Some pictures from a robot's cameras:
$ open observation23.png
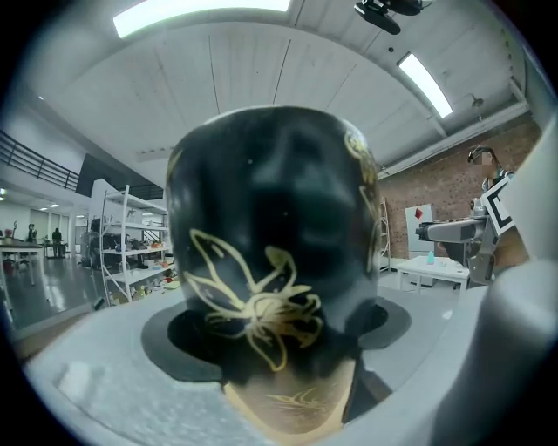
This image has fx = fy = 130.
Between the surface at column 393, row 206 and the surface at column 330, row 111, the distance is 8.9 feet.
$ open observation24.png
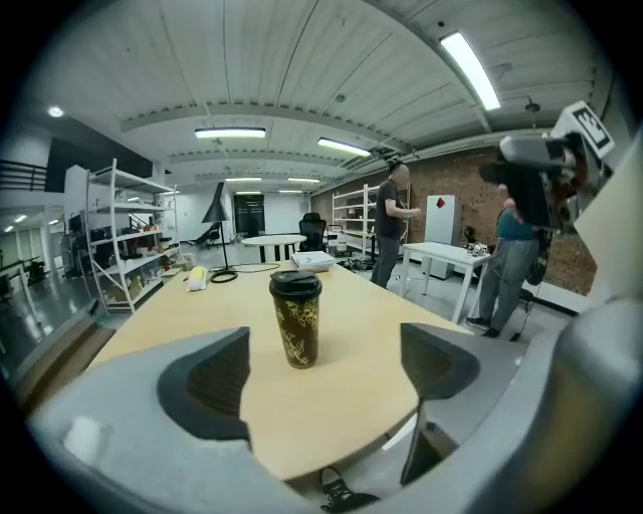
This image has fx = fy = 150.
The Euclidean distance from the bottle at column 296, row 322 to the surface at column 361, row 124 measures 10.6 feet.
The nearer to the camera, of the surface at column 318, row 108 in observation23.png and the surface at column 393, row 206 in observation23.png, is the surface at column 318, row 108 in observation23.png.
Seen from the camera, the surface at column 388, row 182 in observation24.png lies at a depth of 4.6 feet.
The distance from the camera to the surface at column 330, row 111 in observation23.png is 4.6 feet.
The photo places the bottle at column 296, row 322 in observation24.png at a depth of 0.8 feet.
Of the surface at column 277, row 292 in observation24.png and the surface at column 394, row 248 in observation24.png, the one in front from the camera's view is the surface at column 277, row 292 in observation24.png.
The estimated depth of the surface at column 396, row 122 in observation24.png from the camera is 6.4 feet.
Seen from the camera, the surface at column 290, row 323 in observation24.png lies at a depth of 0.8 feet.
